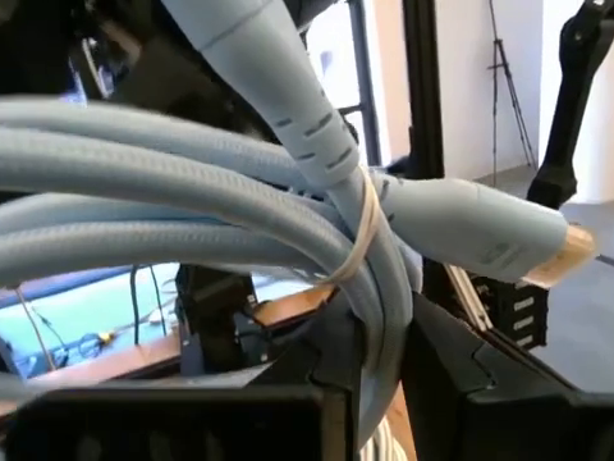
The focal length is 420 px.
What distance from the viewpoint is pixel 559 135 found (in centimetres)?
64.7

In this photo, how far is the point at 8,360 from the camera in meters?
1.900

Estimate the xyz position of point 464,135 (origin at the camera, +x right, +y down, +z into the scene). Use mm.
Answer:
(1341, -806, 3414)

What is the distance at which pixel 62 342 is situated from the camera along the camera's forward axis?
2.288 metres

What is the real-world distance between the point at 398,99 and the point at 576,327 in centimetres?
212.9

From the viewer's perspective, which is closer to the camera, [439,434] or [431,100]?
[439,434]

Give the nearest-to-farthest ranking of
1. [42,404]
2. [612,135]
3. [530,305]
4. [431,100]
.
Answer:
[42,404] → [431,100] → [530,305] → [612,135]

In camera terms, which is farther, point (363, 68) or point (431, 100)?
point (363, 68)

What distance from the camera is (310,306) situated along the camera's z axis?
0.705 m

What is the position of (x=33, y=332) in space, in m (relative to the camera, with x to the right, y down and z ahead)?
(-1.498, 0.561, 2.373)

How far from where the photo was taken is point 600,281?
2.000 m

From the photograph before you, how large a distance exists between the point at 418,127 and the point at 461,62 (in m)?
3.068

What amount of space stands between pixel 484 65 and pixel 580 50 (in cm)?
310.1

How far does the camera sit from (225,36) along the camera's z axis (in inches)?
2.52

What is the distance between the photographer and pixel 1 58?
15.3 cm

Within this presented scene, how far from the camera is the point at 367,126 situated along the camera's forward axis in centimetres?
344.2

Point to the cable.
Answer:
(181, 192)

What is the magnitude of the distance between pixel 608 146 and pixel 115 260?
11.280 ft
